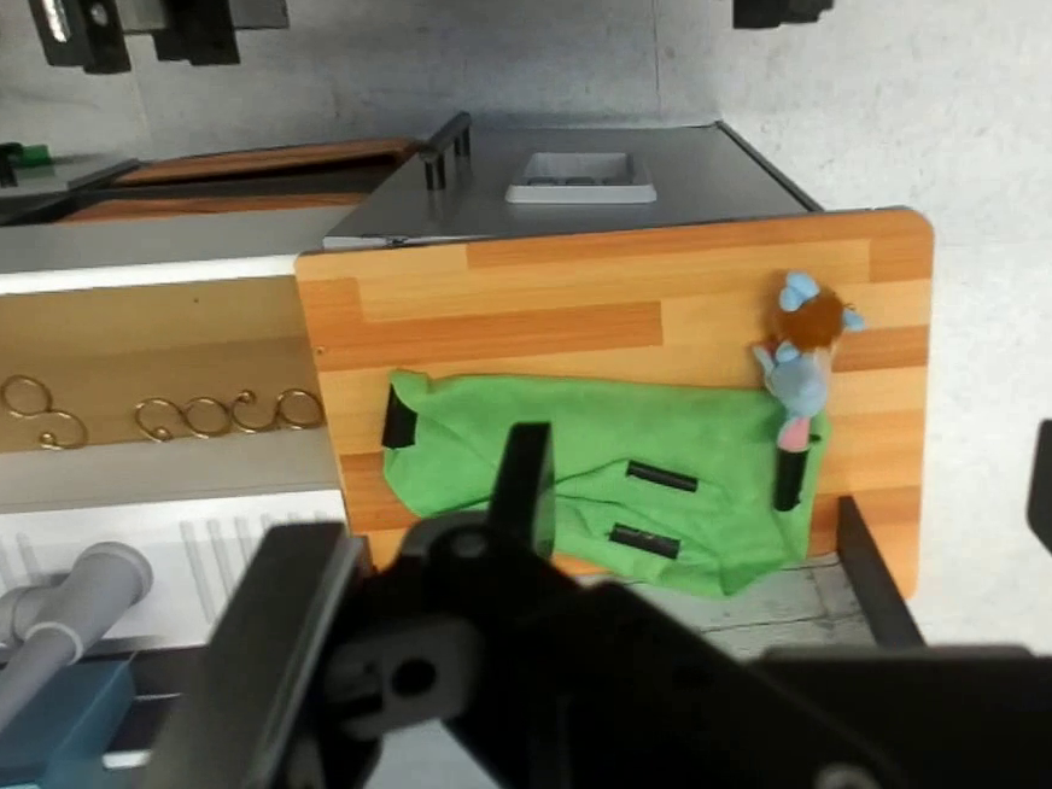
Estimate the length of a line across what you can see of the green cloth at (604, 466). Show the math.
Physical size ≈ 12.4 cm
Edges: (597, 563), (611, 383)
Apparent size = √((611 - 597)² + (563 - 383)²) = 181 px
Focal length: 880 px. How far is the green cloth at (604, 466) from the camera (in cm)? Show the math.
Distance from the camera = focal length · physical size / apparent size = 880 · 12.4 / 181 = 60.3 cm
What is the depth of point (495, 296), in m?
0.558
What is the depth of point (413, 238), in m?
0.555
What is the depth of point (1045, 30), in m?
0.992
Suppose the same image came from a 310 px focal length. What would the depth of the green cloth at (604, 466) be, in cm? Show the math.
Distance from the camera = focal length · physical size / apparent size = 310 · 12.4 / 181 = 21.2 cm
